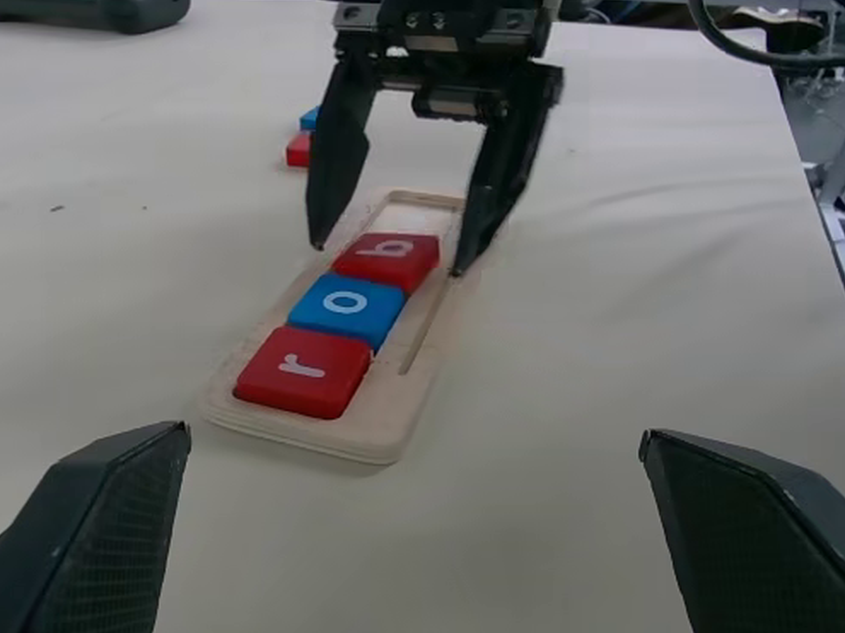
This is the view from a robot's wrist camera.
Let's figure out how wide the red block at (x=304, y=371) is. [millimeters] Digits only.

34

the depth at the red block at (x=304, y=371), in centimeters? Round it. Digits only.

20

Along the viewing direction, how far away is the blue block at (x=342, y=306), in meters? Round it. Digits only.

0.23

